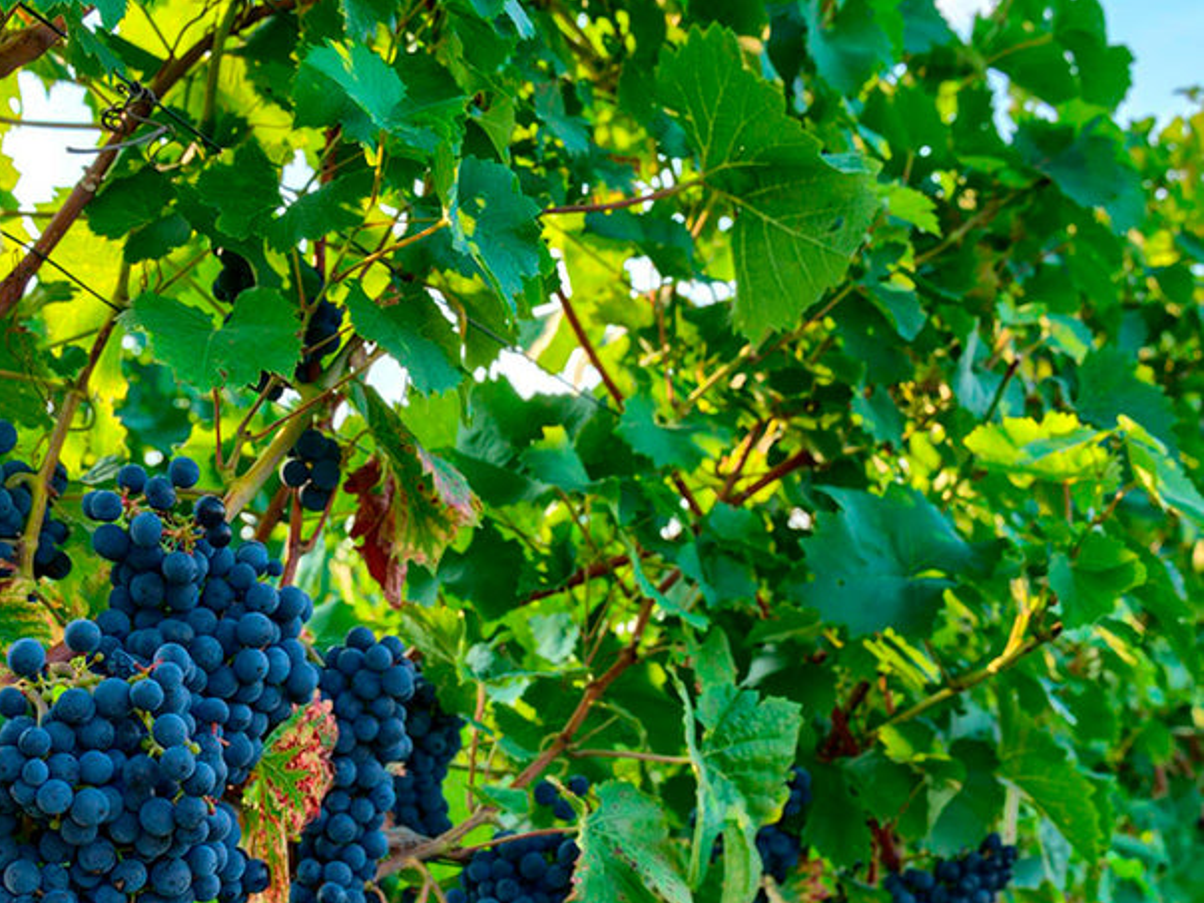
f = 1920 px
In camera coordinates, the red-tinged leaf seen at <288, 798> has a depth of thirty inches.
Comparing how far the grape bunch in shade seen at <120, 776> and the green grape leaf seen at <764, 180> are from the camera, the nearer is the grape bunch in shade.
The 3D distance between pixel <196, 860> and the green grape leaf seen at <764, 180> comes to seventeen inches.
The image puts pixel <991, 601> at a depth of forty-four inches.
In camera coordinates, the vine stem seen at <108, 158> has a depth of thirty-one inches.
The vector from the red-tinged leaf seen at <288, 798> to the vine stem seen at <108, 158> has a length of eleven inches.
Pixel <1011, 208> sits fifty-two inches from the camera.
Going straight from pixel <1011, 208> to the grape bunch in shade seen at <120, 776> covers thirty-five inches.
